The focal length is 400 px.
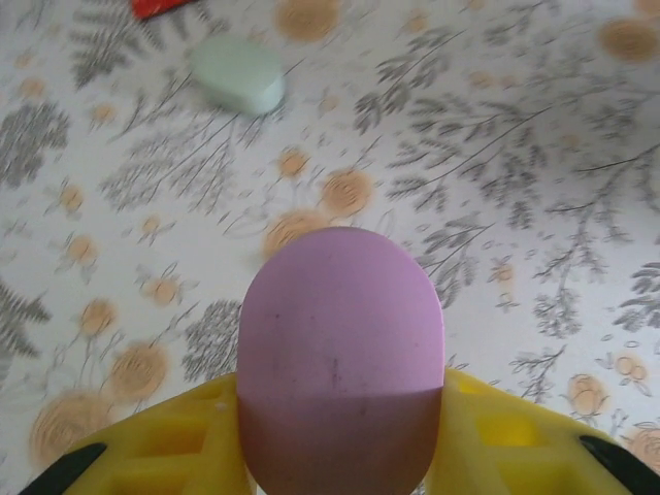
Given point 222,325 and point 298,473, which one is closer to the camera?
point 298,473

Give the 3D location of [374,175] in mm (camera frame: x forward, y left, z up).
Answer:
(239, -25, 43)

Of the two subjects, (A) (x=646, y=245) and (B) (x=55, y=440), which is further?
(A) (x=646, y=245)

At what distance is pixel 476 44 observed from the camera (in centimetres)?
27.1

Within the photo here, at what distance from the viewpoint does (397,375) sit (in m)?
0.07

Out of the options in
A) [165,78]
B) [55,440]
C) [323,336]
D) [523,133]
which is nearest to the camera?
[323,336]

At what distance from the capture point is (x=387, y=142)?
0.25 metres

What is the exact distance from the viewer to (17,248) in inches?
9.12

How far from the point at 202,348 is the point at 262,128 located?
137 millimetres

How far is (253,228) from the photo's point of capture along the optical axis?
23.1 centimetres

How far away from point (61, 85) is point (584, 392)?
14.44 inches

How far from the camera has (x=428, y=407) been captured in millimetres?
76

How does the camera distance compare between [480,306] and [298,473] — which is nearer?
[298,473]

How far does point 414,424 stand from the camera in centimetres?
7.5

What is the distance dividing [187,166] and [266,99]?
0.06m

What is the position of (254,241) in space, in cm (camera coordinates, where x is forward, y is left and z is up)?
(22.8, 4.5, 0.4)

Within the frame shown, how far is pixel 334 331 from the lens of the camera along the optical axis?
75 mm

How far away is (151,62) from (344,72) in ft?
0.44

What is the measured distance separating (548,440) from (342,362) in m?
0.04

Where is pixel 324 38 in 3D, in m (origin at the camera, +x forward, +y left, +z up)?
(0.278, 0.006, 0.146)

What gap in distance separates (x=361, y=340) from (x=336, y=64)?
240mm

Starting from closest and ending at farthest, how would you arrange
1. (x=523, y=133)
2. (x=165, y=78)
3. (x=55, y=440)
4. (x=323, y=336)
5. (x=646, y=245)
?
(x=323, y=336)
(x=55, y=440)
(x=646, y=245)
(x=523, y=133)
(x=165, y=78)

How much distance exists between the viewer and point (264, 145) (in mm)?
249
